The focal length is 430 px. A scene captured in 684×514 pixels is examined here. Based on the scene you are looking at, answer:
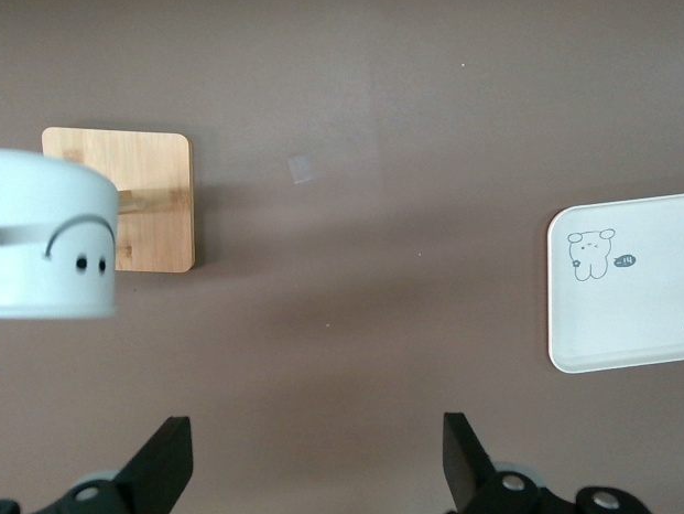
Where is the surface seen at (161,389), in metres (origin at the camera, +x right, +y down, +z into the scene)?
(-0.231, 0.170, 0.544)

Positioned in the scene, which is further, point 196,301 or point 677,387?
point 677,387

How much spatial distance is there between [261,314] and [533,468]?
43.2 cm

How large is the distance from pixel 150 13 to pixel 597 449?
0.779m

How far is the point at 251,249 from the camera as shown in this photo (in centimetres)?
51.2

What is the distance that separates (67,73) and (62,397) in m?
0.391

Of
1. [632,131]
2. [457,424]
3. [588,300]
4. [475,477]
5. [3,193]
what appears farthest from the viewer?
[588,300]

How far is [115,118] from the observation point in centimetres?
47.8

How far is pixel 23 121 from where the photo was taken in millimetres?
476

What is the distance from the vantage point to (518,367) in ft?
1.813

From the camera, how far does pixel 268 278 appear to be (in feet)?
1.705

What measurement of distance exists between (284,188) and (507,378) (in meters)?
0.376

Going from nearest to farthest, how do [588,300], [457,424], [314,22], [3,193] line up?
[457,424], [3,193], [314,22], [588,300]

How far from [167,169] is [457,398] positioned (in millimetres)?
457

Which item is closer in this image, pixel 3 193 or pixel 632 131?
pixel 3 193

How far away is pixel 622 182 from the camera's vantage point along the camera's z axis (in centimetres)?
50.9

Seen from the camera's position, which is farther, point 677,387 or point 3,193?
point 677,387

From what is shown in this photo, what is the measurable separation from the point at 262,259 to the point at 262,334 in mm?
95

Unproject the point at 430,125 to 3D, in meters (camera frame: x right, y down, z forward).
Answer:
(0.101, -0.151, 0.490)

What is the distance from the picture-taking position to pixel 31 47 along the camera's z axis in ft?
1.517

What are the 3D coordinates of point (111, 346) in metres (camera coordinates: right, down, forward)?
(-0.287, 0.112, 0.531)

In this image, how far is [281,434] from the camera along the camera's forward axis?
0.560 metres

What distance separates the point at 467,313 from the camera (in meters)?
0.536
